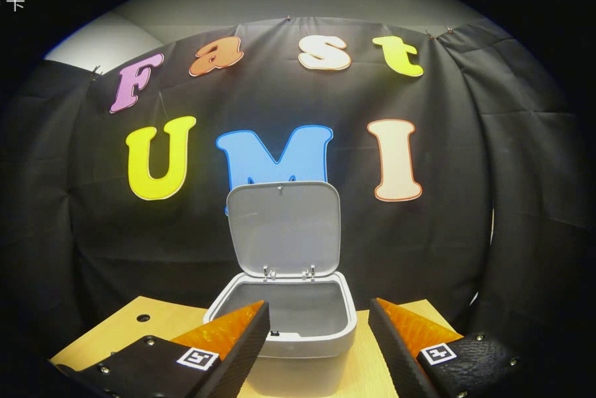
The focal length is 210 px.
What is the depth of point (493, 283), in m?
0.547
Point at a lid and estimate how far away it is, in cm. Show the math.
Location: (283, 214)
Edges: (231, 231), (339, 227)
Size in the image = sqrt((339 - 231)**2 + (231 - 227)**2) = 108 px
Real size ~ 19.0 cm
Depth = focal length * real size / size in the image = 210 * 19.0 / 108 = 36.9 cm
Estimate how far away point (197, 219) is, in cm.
57.7
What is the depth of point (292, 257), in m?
0.367
